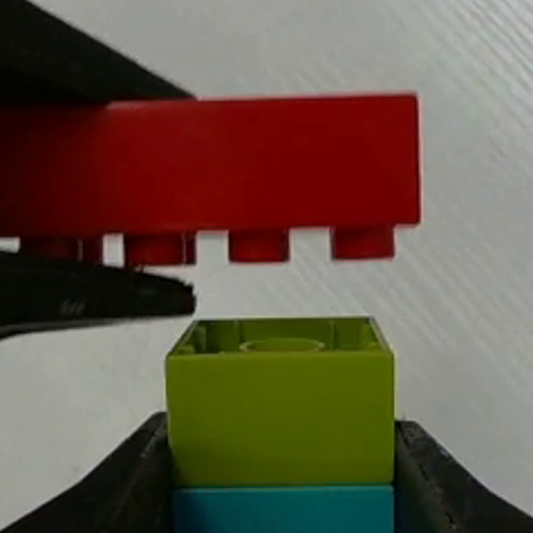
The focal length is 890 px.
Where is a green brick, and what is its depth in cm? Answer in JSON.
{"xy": [278, 404], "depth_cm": 12.4}
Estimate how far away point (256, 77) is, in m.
0.297
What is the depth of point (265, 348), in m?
0.138
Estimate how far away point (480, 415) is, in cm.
26.3
